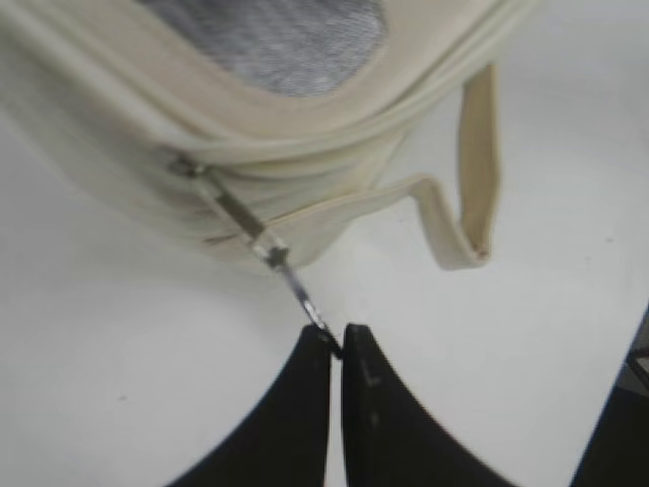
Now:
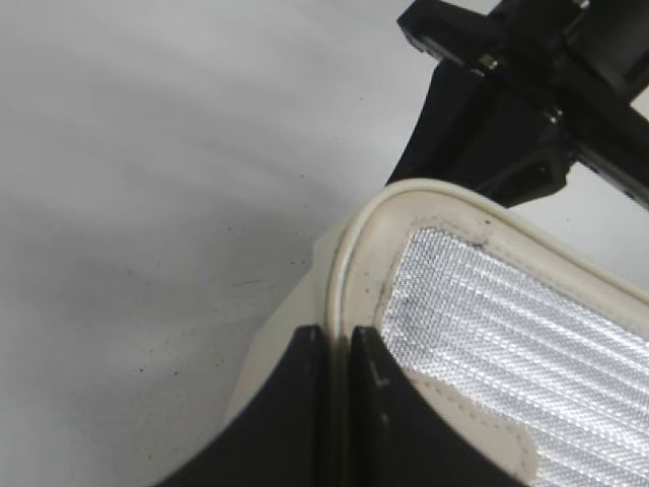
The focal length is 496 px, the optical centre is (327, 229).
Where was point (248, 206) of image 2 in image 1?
out of view
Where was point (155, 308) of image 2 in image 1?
out of view
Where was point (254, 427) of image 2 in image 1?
on the gripper
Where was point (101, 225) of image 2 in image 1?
out of view
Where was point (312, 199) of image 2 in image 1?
out of view
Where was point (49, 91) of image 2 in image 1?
out of view
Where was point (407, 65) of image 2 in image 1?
out of view
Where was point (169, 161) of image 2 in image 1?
out of view
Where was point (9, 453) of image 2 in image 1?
out of view
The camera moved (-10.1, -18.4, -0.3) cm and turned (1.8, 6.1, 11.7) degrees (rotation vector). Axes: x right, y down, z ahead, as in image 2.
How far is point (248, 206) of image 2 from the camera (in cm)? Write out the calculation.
In image 1: out of view, so can't triangulate
Depth by eye ≈ 26.5 cm
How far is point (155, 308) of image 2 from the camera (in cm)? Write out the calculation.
In image 1: out of view, so can't triangulate
Depth by eye ≈ 23.5 cm
